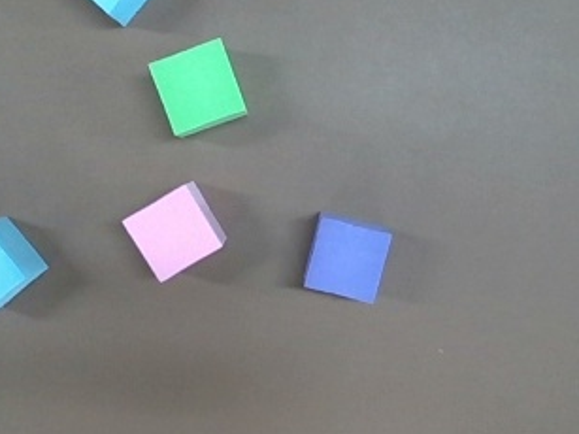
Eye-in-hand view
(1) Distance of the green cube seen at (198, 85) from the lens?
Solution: 57.8 cm
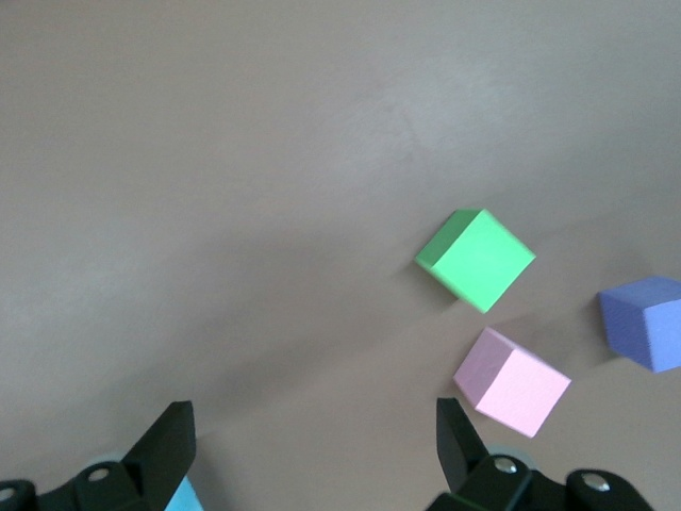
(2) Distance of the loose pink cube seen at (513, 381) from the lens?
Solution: 34.3 cm
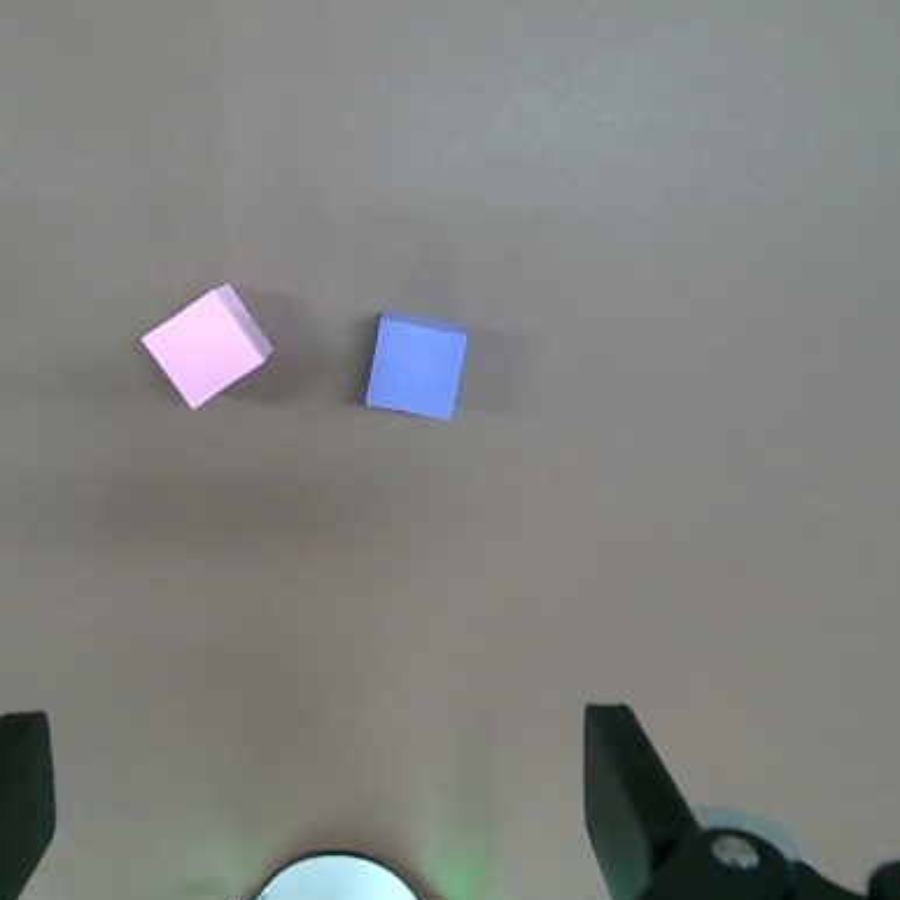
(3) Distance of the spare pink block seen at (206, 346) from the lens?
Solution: 60.8 cm
